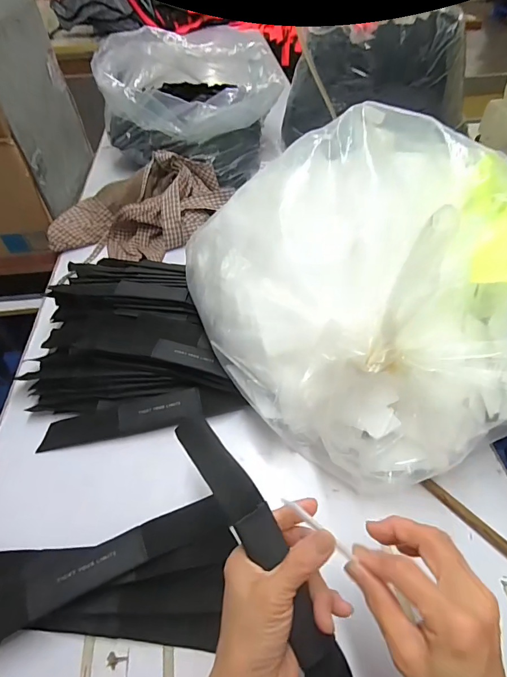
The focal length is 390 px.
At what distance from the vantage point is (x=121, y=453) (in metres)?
0.473

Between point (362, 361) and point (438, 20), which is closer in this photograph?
point (362, 361)

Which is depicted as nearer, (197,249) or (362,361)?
(362,361)

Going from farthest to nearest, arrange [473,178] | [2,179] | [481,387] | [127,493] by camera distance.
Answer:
[2,179] → [127,493] → [481,387] → [473,178]

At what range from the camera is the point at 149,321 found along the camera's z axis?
1.817 ft

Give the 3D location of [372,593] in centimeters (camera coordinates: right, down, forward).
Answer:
(8.2, 17.5, 26.6)

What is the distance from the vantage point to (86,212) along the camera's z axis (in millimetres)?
751

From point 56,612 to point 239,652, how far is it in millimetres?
197

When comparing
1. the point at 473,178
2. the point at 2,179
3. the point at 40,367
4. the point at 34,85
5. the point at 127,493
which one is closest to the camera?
the point at 473,178

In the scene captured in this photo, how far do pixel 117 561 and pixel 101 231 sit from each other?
0.591 m

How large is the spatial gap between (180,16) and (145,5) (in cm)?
23.5

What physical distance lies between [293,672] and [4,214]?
97.5cm

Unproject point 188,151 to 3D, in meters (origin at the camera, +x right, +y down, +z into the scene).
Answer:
(-0.141, -0.408, 0.845)

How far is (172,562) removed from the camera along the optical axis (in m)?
0.376

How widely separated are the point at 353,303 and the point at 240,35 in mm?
1940

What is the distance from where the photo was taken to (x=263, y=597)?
0.261 m

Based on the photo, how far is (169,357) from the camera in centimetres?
49.3

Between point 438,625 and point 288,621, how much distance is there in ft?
0.306

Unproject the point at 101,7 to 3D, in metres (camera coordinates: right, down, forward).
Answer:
(-0.668, -1.460, 1.706)

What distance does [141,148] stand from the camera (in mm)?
849

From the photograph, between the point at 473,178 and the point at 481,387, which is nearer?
the point at 473,178

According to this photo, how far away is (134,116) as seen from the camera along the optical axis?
817mm

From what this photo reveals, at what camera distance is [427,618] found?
234mm
